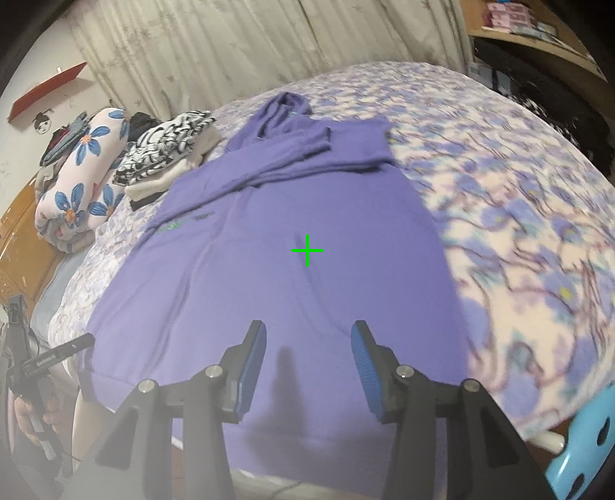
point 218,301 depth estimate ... 203 mm
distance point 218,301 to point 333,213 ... 146 mm
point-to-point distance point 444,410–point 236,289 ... 187 mm
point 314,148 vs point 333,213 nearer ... point 333,213
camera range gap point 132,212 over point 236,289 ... 368 mm
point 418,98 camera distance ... 452 mm
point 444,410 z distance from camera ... 61 mm
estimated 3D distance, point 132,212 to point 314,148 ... 607 mm
